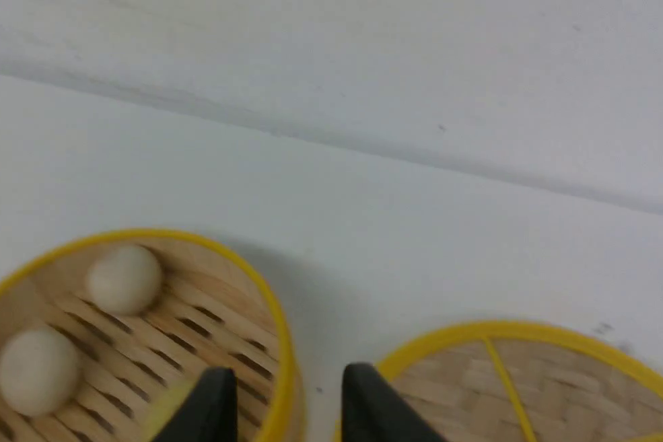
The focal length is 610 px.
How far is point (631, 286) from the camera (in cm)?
43.2
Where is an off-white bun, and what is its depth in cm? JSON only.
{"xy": [38, 367], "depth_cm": 37.6}
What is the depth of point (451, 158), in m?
0.543
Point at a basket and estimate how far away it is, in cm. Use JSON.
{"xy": [214, 323], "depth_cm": 42.5}
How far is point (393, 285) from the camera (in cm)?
46.3
